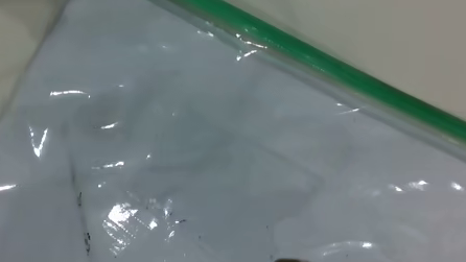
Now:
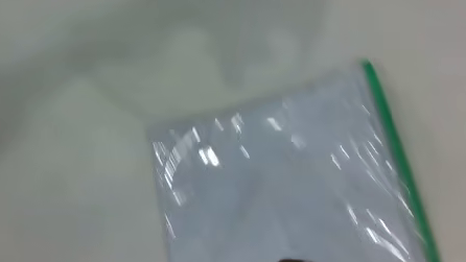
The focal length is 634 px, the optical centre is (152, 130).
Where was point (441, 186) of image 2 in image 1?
[462, 76]
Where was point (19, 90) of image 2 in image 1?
out of view
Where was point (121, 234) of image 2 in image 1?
out of view
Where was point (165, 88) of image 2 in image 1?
out of view
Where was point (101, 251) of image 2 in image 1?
out of view
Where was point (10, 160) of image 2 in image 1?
out of view
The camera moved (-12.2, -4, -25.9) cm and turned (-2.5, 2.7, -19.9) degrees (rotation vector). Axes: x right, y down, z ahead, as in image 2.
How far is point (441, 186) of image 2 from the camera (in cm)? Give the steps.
Match in image 1: (462, 76)
Lens distortion: small
With the camera's turn undone = (462, 76) rotated by (2.5, -2.7, 19.9) degrees = (431, 152)
Parallax in y = 152 - 186 = -34 px
Pixels from centre = 152 - 130 = 22 px
Depth = (focal length * move down - pixels from centre * move ahead) / parallax = (634 * (-4) - 22 * (-25.9)) / (-34) = (-2536 - (-569.8)) / (-34) = -1966.2 / (-34) = 57.8 cm
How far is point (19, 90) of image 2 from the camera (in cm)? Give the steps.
Match in image 1: out of view, so can't triangulate
Depth: about 71.9 cm
